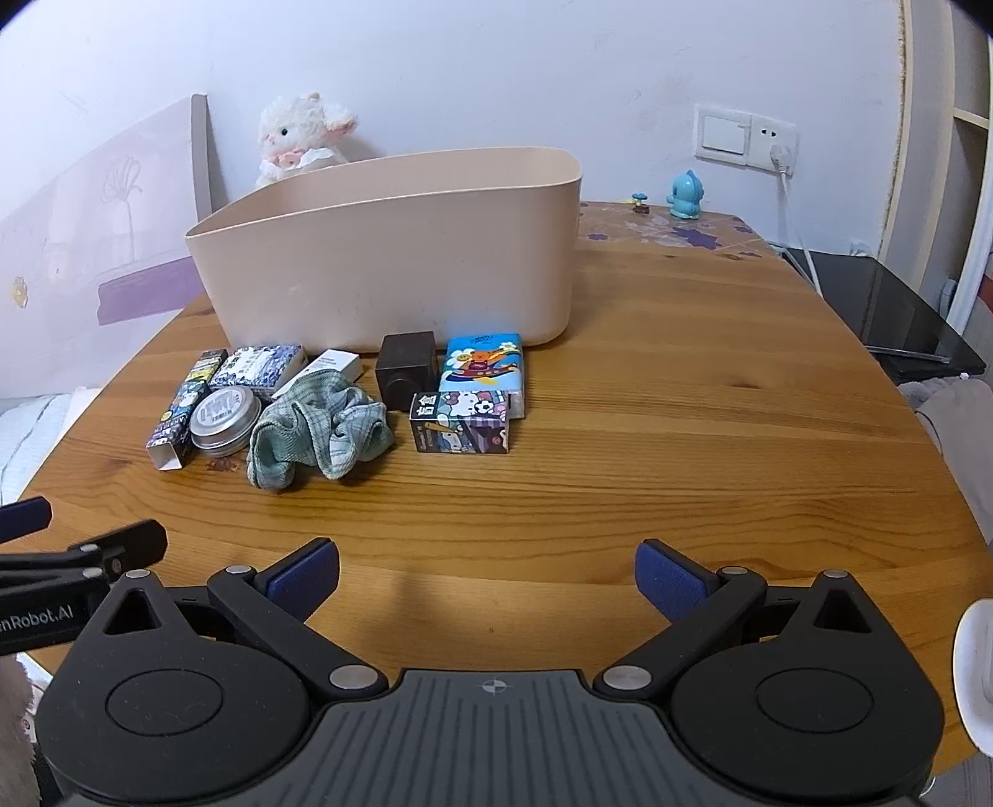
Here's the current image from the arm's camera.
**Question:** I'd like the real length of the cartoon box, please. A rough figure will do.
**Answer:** 2in

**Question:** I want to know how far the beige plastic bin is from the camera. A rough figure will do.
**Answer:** 10in

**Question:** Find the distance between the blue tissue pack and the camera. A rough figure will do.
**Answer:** 11in

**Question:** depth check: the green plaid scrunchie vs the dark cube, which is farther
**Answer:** the dark cube

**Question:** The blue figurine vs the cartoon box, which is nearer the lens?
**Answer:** the cartoon box

